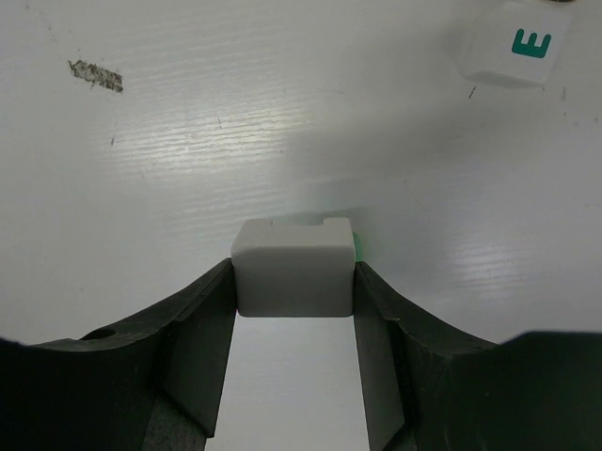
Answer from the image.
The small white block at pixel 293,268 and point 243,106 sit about 11.0 cm from each other.
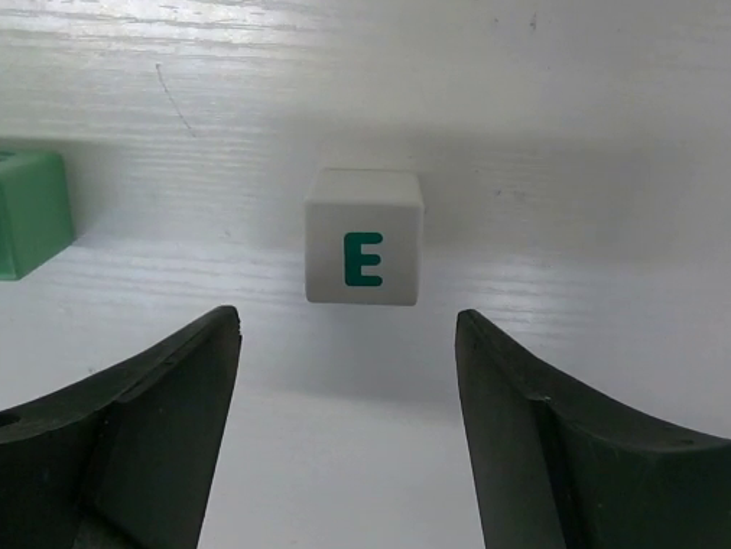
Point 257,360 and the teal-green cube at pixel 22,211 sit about 8.4 cm from each other.
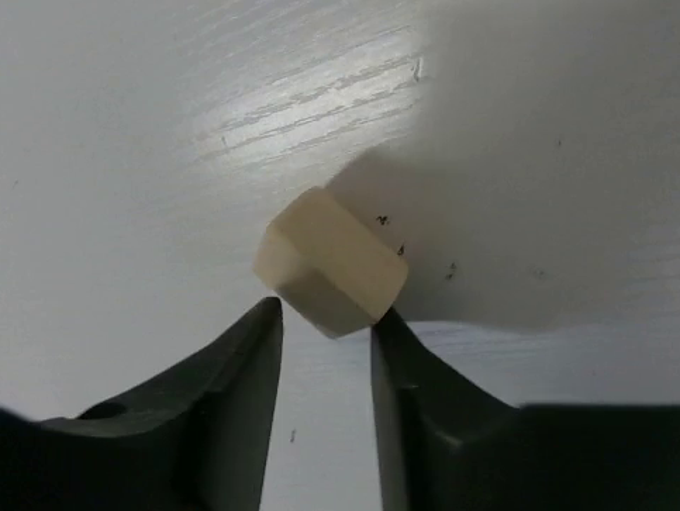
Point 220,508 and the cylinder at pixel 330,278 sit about 5.3 cm from each other.
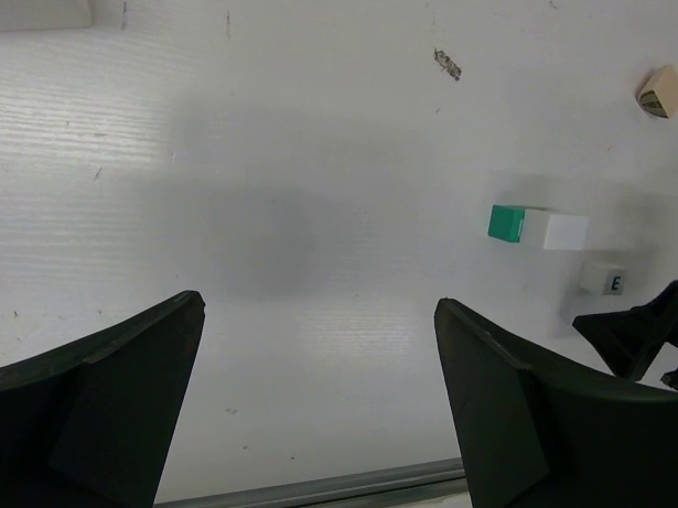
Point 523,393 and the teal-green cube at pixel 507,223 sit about 33.1 cm from each other.
